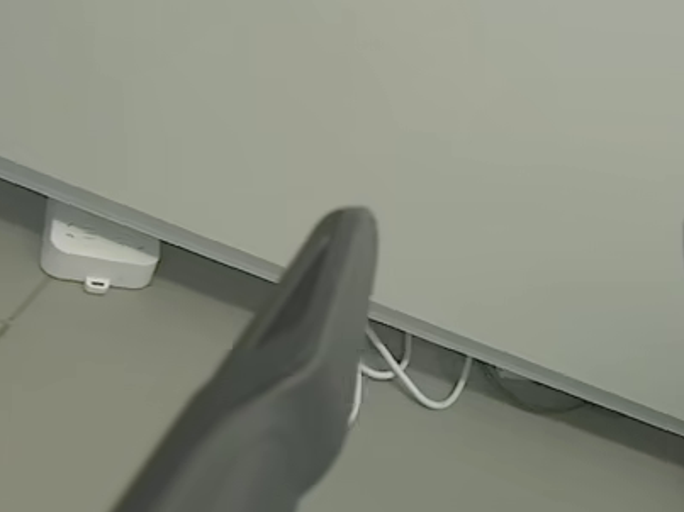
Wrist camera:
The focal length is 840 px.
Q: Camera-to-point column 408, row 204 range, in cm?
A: 74.7 cm
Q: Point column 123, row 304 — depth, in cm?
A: 82.3 cm
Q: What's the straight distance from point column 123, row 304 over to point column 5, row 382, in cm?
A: 12.7 cm
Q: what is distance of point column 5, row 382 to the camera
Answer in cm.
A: 72.5 cm
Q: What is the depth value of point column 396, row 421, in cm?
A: 83.1 cm
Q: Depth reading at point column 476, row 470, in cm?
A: 82.1 cm
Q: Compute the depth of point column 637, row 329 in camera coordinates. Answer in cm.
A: 79.6 cm
